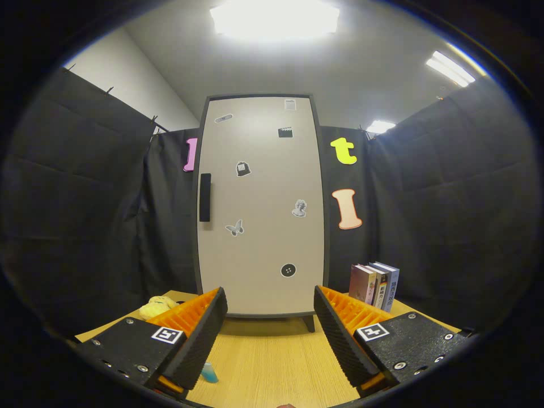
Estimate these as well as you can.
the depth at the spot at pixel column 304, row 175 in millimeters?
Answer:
504 millimetres
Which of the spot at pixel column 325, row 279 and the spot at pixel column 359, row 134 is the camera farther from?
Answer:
the spot at pixel column 359, row 134
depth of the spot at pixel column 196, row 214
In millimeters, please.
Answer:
478 millimetres
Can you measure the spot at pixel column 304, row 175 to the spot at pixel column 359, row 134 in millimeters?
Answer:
1135 millimetres
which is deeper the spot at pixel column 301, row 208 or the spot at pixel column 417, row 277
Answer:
the spot at pixel column 417, row 277
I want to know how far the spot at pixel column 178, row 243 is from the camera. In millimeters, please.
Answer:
1171 millimetres
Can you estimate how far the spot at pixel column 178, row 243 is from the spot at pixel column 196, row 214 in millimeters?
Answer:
875 millimetres
